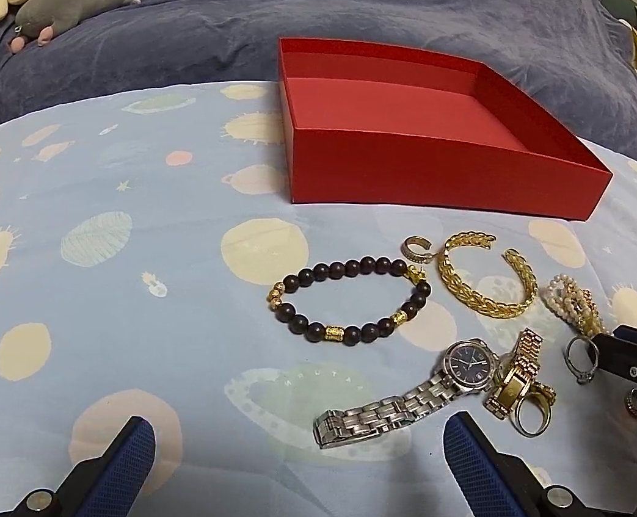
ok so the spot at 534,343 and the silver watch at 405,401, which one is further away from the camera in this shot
the spot at 534,343
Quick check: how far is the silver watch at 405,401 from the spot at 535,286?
4.4 inches
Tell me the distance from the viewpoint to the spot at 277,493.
4.4 inches
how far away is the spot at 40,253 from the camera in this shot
7.3 inches
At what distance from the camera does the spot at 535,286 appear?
7.5 inches
